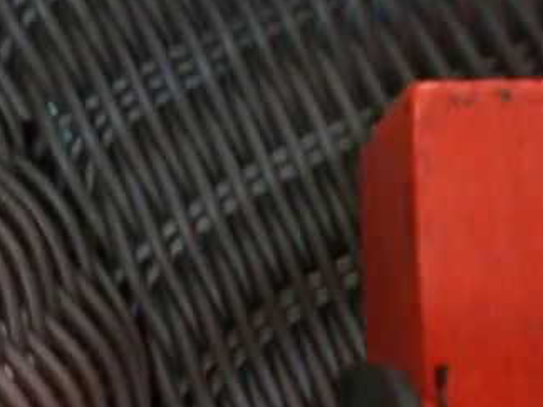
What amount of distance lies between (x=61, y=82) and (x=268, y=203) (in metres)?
0.042

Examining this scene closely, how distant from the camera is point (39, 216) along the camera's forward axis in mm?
167

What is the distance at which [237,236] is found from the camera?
0.176 meters

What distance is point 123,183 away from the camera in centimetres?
17.5

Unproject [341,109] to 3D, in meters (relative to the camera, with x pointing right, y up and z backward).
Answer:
(0.012, 0.016, -0.176)

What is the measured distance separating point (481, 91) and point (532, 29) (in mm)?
71

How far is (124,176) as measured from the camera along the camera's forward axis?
0.175 metres

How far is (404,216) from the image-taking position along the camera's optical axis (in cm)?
11.3

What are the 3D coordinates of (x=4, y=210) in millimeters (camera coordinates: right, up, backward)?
(-43, -1, -162)

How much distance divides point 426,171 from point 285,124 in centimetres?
6.9

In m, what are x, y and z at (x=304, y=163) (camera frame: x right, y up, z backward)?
(0.006, 0.007, -0.176)

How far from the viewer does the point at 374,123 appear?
17.6cm

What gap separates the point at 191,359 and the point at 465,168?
8.1 centimetres

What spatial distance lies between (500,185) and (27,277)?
0.079 m

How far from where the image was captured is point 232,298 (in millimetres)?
176

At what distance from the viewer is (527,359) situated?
0.107 metres

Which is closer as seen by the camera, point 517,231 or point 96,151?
point 517,231

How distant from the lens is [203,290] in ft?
0.576

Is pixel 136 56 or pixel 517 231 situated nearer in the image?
pixel 517 231

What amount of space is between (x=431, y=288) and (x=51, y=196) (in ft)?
0.277
